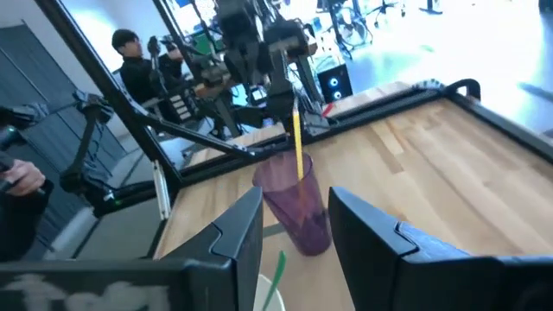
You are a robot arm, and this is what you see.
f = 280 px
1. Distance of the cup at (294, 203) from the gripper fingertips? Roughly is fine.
Approximately 0.27 m.
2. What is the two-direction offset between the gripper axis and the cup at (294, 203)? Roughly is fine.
Right by 0.01 m and down by 0.14 m.
